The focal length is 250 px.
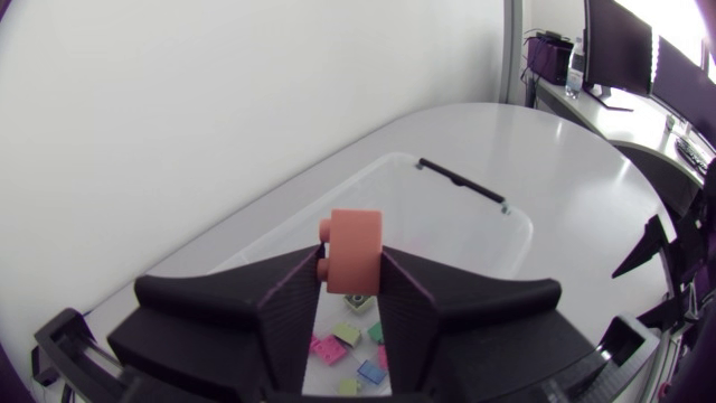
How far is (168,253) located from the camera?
458 millimetres

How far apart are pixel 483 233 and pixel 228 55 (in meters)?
0.49

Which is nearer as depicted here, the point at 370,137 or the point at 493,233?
the point at 493,233

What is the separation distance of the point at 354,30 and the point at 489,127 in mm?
456

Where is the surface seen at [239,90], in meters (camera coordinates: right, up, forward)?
(-0.208, 0.179, 0.436)

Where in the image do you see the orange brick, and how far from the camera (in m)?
(352, 252), 0.097 m

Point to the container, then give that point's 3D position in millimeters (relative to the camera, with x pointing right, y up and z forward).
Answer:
[481, 224], at (142, -44, 240)

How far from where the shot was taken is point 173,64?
13.03 inches

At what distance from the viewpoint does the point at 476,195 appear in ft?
0.76

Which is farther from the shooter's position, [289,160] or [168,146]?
[289,160]

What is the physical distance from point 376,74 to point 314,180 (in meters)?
0.33

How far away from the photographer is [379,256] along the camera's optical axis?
0.10 m

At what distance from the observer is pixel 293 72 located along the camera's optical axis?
0.49 meters

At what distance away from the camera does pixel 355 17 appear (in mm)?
512

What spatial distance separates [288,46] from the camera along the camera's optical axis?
0.46 m

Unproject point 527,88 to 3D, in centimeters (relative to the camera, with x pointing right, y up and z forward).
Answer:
(99.7, 51.8, 107.7)

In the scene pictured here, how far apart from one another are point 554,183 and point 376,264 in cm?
56.7

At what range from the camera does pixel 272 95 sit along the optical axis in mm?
486

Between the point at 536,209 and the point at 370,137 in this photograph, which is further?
the point at 370,137
